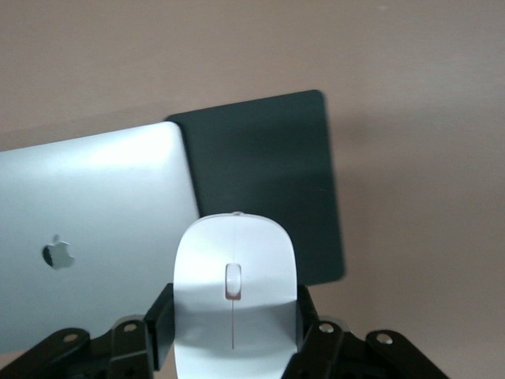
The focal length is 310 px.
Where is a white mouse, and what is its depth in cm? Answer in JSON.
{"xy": [235, 268], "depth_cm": 13.3}
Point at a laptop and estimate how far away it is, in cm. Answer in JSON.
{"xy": [99, 208], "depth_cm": 30.3}
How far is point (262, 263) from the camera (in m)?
0.134
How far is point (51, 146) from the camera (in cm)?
29.0
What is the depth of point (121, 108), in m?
0.296
